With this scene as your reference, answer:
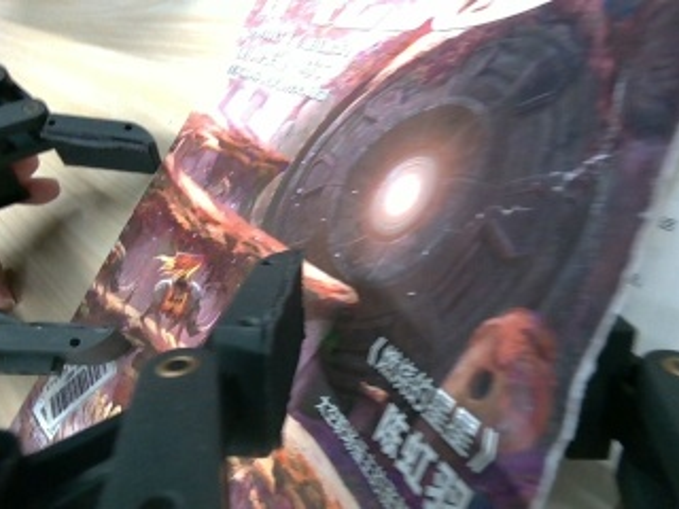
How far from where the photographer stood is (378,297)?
0.119 m

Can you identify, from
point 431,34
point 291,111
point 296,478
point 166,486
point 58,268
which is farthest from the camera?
point 58,268

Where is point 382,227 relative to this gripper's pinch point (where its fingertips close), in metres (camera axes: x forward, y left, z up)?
(0.013, 0.002, 0.014)

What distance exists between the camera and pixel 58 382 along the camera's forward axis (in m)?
0.187

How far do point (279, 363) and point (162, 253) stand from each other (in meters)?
0.112

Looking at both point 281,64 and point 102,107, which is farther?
point 102,107

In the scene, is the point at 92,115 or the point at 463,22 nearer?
the point at 463,22

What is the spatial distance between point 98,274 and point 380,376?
14.9 cm

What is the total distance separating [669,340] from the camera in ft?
0.301

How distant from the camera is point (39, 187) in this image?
8.50 inches

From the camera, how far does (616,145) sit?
99 millimetres

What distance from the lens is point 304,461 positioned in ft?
0.384

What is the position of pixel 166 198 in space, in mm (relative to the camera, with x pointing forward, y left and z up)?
(183, 67, 22)

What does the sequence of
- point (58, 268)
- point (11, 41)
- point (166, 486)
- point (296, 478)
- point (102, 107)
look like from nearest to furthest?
1. point (166, 486)
2. point (296, 478)
3. point (58, 268)
4. point (102, 107)
5. point (11, 41)

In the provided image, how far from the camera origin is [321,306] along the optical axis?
0.120 metres

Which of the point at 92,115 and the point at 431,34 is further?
the point at 92,115

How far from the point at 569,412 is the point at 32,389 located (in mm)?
209

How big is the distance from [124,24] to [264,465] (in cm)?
25.6

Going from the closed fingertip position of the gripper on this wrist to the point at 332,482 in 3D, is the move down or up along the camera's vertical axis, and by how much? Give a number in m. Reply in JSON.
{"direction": "down", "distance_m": 0.048}

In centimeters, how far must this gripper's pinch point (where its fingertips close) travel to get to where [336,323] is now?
2.1

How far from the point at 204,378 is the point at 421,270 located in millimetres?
55

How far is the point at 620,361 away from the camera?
0.225 ft

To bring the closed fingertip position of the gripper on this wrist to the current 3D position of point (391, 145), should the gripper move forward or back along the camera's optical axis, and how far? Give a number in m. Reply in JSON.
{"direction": "forward", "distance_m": 0.021}

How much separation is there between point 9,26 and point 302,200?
1.189 ft

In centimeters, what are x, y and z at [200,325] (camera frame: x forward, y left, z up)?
(15.1, 4.5, -2.3)

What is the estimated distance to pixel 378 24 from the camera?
151 millimetres

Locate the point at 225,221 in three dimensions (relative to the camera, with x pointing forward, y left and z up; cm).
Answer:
(16.0, 3.9, 1.1)
